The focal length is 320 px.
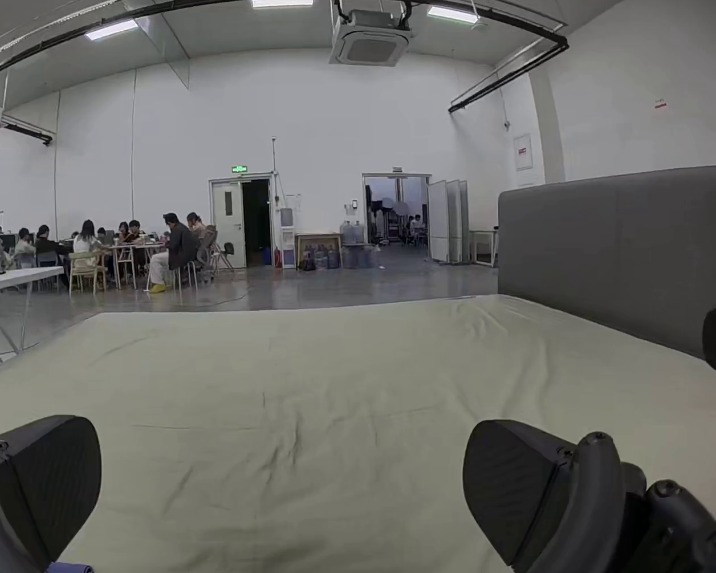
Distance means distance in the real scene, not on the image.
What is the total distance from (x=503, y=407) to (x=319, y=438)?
353mm

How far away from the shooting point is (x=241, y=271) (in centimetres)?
661.3

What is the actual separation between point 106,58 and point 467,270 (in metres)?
9.328

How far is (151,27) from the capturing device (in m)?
3.655

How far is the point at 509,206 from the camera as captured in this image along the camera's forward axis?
144.5 centimetres

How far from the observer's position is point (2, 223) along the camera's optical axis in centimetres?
498.3

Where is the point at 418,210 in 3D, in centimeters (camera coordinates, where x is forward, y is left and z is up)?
(829.1, -161.2, 194.1)

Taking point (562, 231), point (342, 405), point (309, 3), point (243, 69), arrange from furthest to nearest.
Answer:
point (243, 69)
point (309, 3)
point (562, 231)
point (342, 405)

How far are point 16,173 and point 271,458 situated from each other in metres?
10.576

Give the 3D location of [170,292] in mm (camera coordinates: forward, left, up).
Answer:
(4335, 2827, -119)

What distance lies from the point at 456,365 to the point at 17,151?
1091.4 centimetres

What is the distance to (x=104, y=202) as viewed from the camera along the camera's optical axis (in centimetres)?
587.9

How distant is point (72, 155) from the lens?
5404 mm

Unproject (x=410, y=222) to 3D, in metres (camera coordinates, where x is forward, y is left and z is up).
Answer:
(8.378, -1.397, 1.643)

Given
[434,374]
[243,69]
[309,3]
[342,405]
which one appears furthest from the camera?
[243,69]

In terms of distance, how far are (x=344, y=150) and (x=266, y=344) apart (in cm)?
698.0

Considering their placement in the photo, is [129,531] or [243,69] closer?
[129,531]

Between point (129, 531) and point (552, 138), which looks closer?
point (129, 531)

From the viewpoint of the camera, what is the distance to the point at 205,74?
19.590 feet

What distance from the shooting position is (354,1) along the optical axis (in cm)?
461.8

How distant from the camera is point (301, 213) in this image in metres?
7.087

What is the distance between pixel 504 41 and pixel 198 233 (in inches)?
331.07

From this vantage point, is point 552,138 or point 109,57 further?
point 552,138
